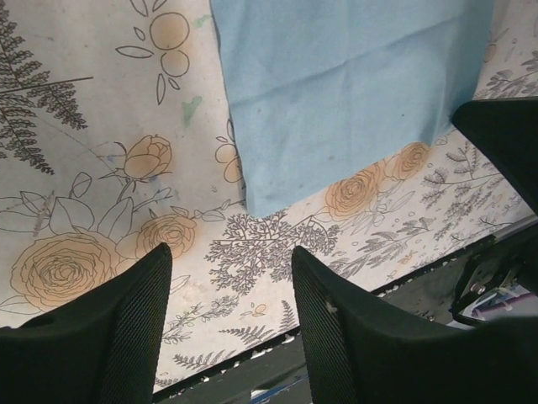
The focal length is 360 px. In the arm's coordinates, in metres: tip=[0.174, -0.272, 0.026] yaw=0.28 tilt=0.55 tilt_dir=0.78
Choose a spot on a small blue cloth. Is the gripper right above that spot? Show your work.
Small blue cloth: pixel (350, 71)
Where the gripper would land: (211, 223)
Error right in the image ≈ 0.066 m
Error up in the image ≈ 0.060 m
Image right, in the arm's axes = (cos(yaw), sin(yaw)) = (cos(0.28), sin(0.28)) = (0.961, 0.276)
Image up, in the arm's axes = (-sin(yaw), cos(yaw)) = (-0.276, 0.961)
Move = error right * image right + error up * image up = 0.066 * (0.961, 0.276) + 0.060 * (-0.276, 0.961) = (0.047, 0.076) m
Target = tip + move = (0.174, -0.272) + (0.047, 0.076) = (0.221, -0.196) m
Length of the move = sqrt(0.047^2 + 0.076^2) = 0.089 m
Lined up (within 0.02 m)? 0.089 >= 0.02, so no
